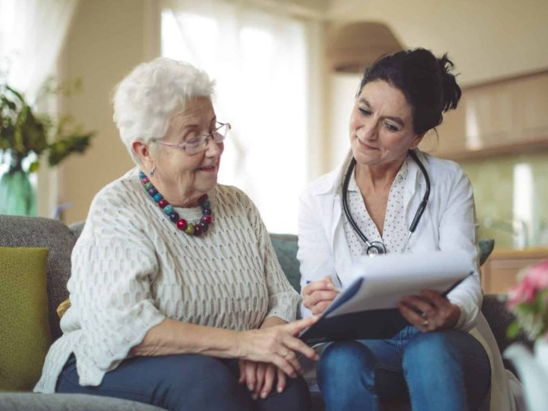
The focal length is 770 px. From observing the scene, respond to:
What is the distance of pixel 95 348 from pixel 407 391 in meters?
0.74

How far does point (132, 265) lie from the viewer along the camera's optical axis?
166cm

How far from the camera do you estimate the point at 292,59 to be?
639 centimetres

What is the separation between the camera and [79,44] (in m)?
4.98

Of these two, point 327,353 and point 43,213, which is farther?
point 43,213

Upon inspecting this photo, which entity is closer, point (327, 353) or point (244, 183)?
point (327, 353)

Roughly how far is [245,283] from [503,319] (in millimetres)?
880

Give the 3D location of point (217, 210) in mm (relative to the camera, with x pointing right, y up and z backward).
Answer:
(-146, -13, -1966)

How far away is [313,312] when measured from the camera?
177 cm

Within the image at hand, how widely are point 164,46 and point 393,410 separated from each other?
4.17m

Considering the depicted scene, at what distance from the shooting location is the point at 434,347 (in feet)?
5.33

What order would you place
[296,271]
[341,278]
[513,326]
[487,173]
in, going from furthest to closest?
[487,173], [296,271], [341,278], [513,326]

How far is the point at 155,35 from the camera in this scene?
5.38 metres

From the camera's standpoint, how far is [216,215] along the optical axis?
195 cm

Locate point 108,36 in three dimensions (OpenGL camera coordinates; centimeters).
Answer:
(-110, 113, -513)

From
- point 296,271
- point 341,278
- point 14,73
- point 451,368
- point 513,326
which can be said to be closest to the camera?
point 513,326

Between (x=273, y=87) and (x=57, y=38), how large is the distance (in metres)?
1.98

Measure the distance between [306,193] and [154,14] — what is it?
11.9 feet

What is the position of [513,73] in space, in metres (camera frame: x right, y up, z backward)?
(1.65, 0.91, -5.26)

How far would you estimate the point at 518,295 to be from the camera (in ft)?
3.80

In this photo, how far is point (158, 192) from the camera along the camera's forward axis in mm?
1880

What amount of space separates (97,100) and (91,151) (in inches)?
13.3
